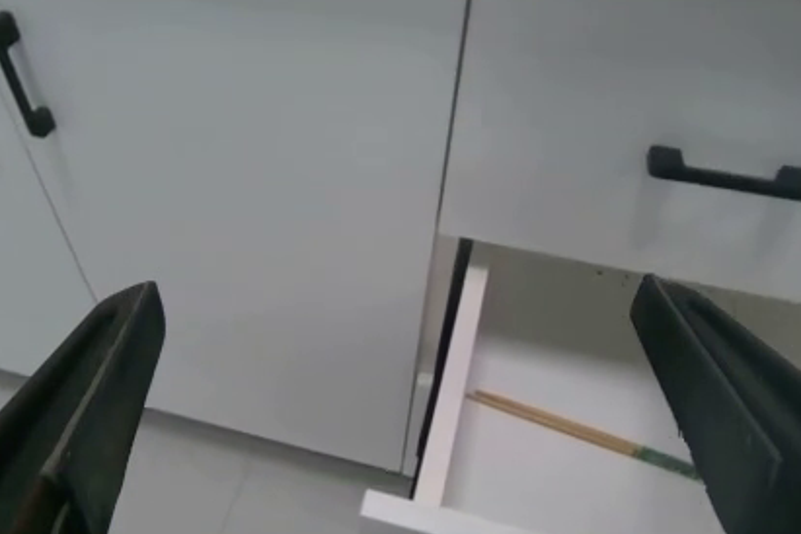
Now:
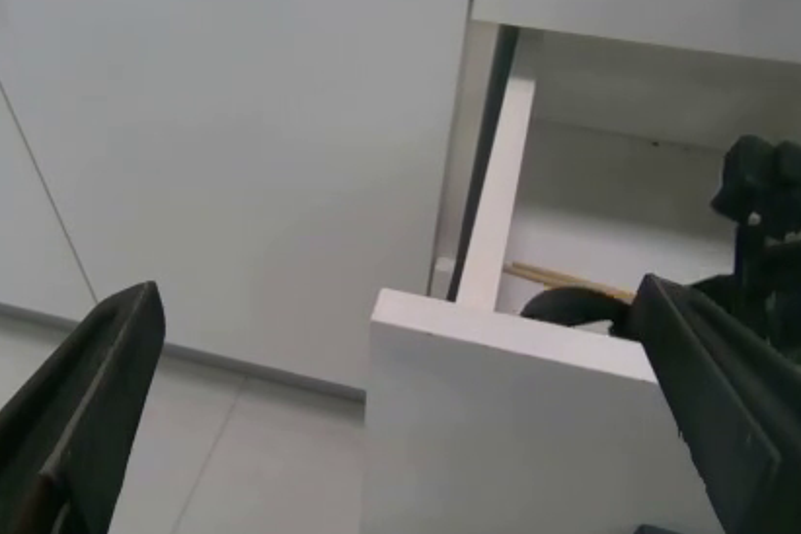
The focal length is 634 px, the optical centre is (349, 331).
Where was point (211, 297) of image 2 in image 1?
[231, 387]
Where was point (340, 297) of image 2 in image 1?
[338, 395]
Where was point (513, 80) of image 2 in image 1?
[472, 266]
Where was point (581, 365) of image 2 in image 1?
out of view
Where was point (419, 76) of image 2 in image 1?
[401, 260]
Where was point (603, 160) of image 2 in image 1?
[554, 287]
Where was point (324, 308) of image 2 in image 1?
[325, 402]
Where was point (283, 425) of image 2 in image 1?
[289, 485]
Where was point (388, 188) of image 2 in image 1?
[377, 326]
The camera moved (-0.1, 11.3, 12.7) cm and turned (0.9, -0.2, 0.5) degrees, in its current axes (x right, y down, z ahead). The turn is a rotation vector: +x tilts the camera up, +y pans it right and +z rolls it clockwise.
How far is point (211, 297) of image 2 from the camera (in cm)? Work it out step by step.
In image 1: (231, 387)
Lens distortion: small
Without the rotation = (231, 387) rotated by (-0.9, 0.2, -0.5) degrees = (234, 398)
Disparity in y = 398 - 297 = 101 px
Pixels from centre = 398 - 331 = 67 px
Depth = (focal length * move down - pixels from centre * move ahead) / disparity = (634 * 11.3 - 67 * 12.7) / 101 = (7164.2 - 850.9) / 101 = 6313.3 / 101 = 62.5 cm
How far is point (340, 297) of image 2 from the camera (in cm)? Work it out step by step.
In image 1: (338, 395)
Lens distortion: small
Without the rotation = (338, 395) rotated by (-0.9, 0.2, -0.5) degrees = (341, 405)
Disparity in y = 405 - 297 = 108 px
Pixels from centre = 405 - 331 = 74 px
Depth = (focal length * move down - pixels from centre * move ahead) / disparity = (634 * 11.3 - 74 * 12.7) / 108 = (7164.2 - 939.8) / 108 = 6224.4 / 108 = 57.6 cm
